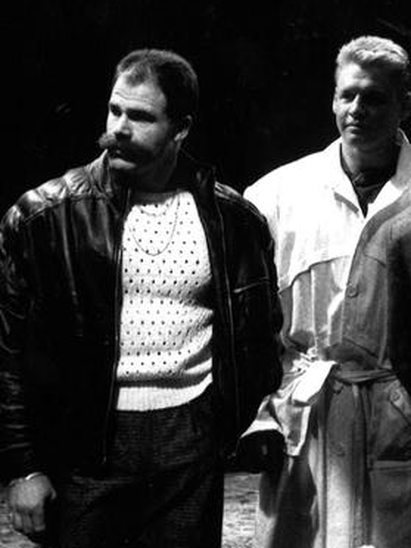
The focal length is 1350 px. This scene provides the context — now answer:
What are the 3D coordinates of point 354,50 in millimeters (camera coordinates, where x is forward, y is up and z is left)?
(4301, 720, -479)

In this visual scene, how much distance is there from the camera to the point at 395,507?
433 cm

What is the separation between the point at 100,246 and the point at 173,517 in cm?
78

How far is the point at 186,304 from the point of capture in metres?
3.88

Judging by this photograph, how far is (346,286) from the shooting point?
4.36 meters

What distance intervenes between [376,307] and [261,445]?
57cm

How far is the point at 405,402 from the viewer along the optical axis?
4.26 m

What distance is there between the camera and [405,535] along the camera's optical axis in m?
4.35

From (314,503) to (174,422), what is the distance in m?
0.76

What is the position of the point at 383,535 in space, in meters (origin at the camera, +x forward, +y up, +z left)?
(4.33, -0.83, -0.57)

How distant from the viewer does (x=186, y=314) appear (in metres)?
3.87

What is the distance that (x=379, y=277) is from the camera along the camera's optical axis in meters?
4.31

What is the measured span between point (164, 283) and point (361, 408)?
86cm

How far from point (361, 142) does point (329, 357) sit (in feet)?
2.32

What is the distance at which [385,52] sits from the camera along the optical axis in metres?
4.27

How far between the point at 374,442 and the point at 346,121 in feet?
3.41

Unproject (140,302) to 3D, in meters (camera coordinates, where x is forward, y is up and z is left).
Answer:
(3.83, -0.08, 0.18)

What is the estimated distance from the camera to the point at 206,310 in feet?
12.8
